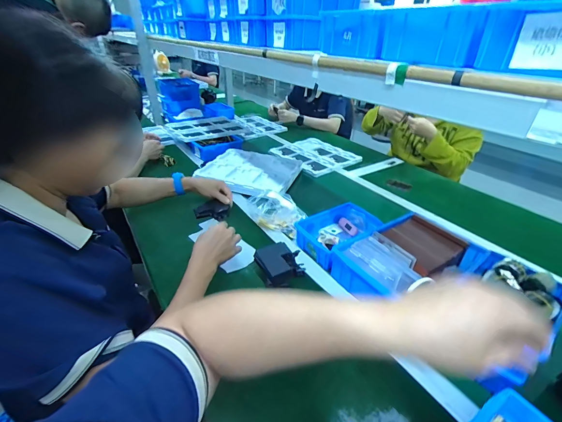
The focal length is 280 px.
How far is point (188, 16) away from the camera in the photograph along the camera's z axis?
3.319ft

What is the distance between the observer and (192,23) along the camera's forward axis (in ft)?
3.31

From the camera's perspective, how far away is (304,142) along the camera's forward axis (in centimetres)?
141.0

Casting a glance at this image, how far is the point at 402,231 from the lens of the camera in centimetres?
67.3

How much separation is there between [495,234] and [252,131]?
1174 millimetres

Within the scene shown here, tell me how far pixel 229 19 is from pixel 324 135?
905 mm

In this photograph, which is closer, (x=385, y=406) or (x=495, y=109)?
(x=495, y=109)

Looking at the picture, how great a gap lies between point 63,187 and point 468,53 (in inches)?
26.57

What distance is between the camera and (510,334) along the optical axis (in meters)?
0.21

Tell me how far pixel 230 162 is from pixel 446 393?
934 millimetres

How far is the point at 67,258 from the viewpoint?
404mm

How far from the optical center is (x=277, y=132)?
1636 millimetres

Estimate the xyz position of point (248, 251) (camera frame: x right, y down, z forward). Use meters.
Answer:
(-0.076, 0.095, 0.659)

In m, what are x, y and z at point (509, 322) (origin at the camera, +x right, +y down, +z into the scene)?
(0.167, 0.081, 0.207)

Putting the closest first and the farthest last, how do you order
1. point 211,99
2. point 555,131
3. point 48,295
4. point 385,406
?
point 555,131 → point 48,295 → point 385,406 → point 211,99

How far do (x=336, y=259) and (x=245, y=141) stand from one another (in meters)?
1.06

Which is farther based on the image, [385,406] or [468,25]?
[385,406]

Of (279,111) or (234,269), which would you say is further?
(279,111)

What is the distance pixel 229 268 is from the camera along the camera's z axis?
2.128ft

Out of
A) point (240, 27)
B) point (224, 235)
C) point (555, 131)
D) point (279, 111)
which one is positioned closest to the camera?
point (555, 131)

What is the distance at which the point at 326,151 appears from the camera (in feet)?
4.38

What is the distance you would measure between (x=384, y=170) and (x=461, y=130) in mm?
391

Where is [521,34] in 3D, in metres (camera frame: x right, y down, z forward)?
(0.244, -0.180, 0.290)
